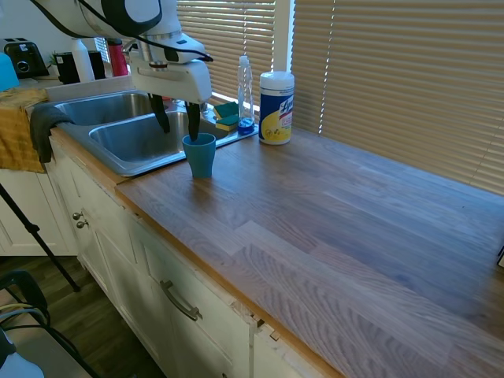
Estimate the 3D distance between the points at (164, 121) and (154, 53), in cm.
17.4
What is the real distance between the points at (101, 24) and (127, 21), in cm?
4.3
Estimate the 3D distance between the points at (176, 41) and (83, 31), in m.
0.15
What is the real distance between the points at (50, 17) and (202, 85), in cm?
26.1
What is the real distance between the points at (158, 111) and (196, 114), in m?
0.10
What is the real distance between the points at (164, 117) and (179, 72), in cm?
14.6
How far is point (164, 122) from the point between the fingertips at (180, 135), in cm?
4.7
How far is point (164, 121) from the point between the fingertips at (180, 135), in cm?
4.9
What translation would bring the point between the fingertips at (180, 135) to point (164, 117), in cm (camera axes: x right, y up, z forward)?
-3.7, 3.9, -0.5
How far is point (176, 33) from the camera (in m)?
0.56
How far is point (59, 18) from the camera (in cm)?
49.4
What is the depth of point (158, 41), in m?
0.55
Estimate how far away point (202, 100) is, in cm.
59.7
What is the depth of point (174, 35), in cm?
56.2
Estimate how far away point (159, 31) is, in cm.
54.5
